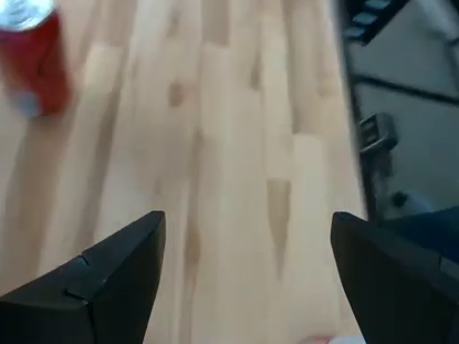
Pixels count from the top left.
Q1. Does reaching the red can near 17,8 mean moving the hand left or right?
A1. left

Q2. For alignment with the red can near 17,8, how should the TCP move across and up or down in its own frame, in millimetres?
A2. left by 170 millimetres, then up by 78 millimetres

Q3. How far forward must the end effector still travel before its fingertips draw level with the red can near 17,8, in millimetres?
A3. roughly 207 millimetres

